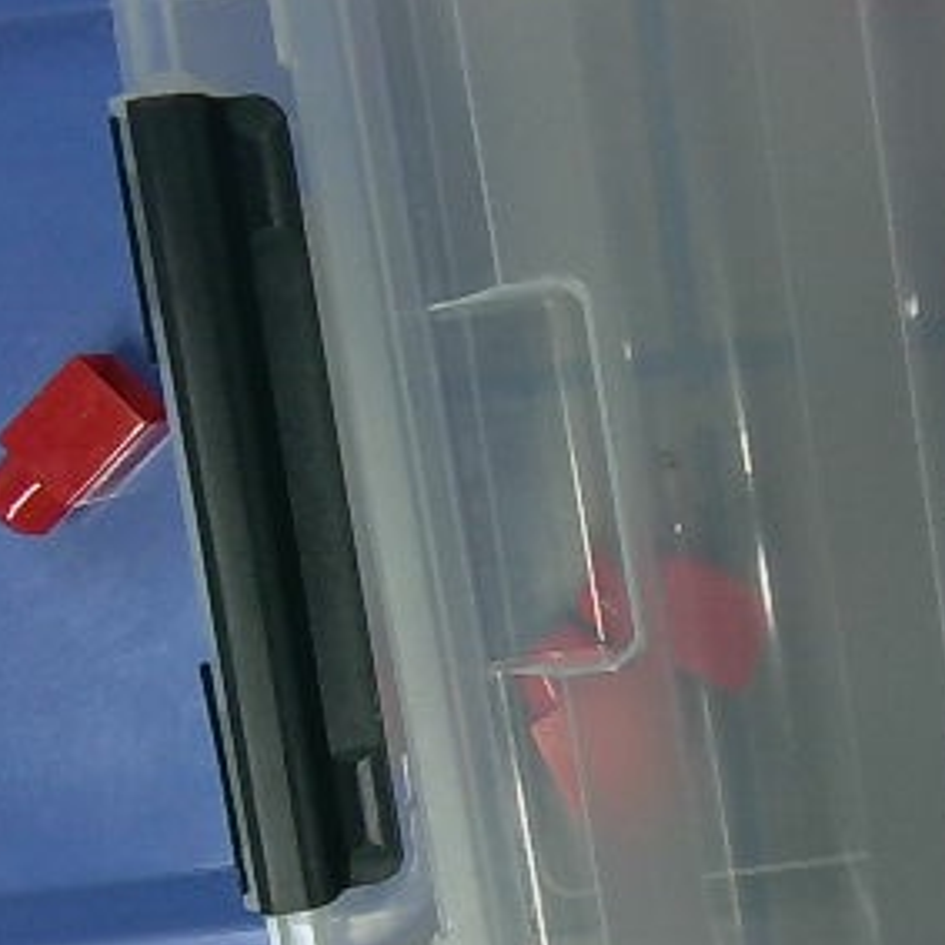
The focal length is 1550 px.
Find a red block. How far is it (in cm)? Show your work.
Pixel: (91, 425)
Endpoints: (28, 407), (110, 489)
Apparent size = √((110 - 28)² + (489 - 407)²) = 116 px
Real size ≈ 3.4 cm
Depth = focal length · real size / apparent size = 1550 · 3.4 / 116 = 45.4 cm
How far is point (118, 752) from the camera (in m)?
0.514
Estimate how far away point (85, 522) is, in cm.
50.5
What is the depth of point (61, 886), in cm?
51.9
